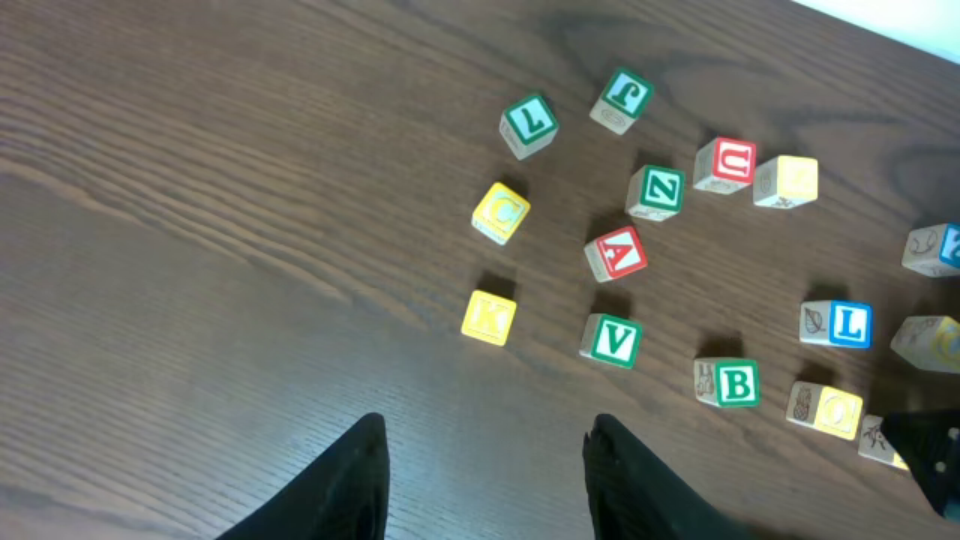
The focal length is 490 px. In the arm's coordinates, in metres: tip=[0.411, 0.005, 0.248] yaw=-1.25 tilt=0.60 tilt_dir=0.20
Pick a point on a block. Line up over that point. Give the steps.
Block: at (627, 92)
Spot straight below the gripper: (452, 366)
Error right in the image ≈ 0.119 m
Error up in the image ≈ 0.193 m
Image right, in the arm's axes = (cos(yaw), sin(yaw)) = (cos(-1.25), sin(-1.25)) = (0.315, -0.949)
Image up, in the arm's axes = (-sin(yaw), cos(yaw)) = (0.949, 0.315)
Move = error right × image right + error up × image up = 0.119 × (0.315, -0.949) + 0.193 × (0.949, 0.315) = (0.221, -0.052) m
New position = tip + move = (0.411, 0.005) + (0.221, -0.052) = (0.632, -0.047) m
Distance to move = √(0.221² + (-0.052)²) = 0.227 m
Lined up to begin with (within 0.02 m)? 0.227 ≥ 0.02, so no
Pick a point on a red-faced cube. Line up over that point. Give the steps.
Red-faced cube: at (615, 252)
Spot straight below the gripper: (452, 366)
Error right in the image ≈ 0.108 m
Error up in the image ≈ 0.078 m
Image right, in the arm's axes = (cos(yaw), sin(yaw)) = (cos(-1.25), sin(-1.25)) = (0.315, -0.949)
Image up, in the arm's axes = (-sin(yaw), cos(yaw)) = (0.949, 0.315)
Move = error right × image right + error up × image up = 0.108 × (0.315, -0.949) + 0.078 × (0.949, 0.315) = (0.108, -0.078) m
New position = tip + move = (0.411, 0.005) + (0.108, -0.078) = (0.519, -0.073) m
Distance to move = √(0.108² + (-0.078)²) = 0.133 m
Lined up to begin with (within 0.02 m)? 0.133 ≥ 0.02, so no
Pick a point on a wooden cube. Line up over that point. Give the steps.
Wooden cube: at (932, 252)
Spot straight below the gripper: (452, 366)
Error right in the image ≈ 0.346 m
Error up in the image ≈ 0.084 m
Image right, in the arm's axes = (cos(yaw), sin(yaw)) = (cos(-1.25), sin(-1.25)) = (0.315, -0.949)
Image up, in the arm's axes = (-sin(yaw), cos(yaw)) = (0.949, 0.315)
Move = error right × image right + error up × image up = 0.346 × (0.315, -0.949) + 0.084 × (0.949, 0.315) = (0.189, -0.302) m
New position = tip + move = (0.411, 0.005) + (0.189, -0.302) = (0.600, -0.297) m
Distance to move = √(0.189² + (-0.302)²) = 0.356 m
Lined up to begin with (within 0.02 m)? 0.356 ≥ 0.02, so no
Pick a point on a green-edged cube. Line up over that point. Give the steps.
Green-edged cube: at (654, 194)
Spot straight below the gripper: (452, 366)
Error right in the image ≈ 0.136 m
Error up in the image ≈ 0.119 m
Image right, in the arm's axes = (cos(yaw), sin(yaw)) = (cos(-1.25), sin(-1.25)) = (0.315, -0.949)
Image up, in the arm's axes = (-sin(yaw), cos(yaw)) = (0.949, 0.315)
Move = error right × image right + error up × image up = 0.136 × (0.315, -0.949) + 0.119 × (0.949, 0.315) = (0.156, -0.092) m
New position = tip + move = (0.411, 0.005) + (0.156, -0.092) = (0.567, -0.087) m
Distance to move = √(0.156² + (-0.092)²) = 0.181 m
Lined up to begin with (within 0.02 m)? 0.181 ≥ 0.02, so no
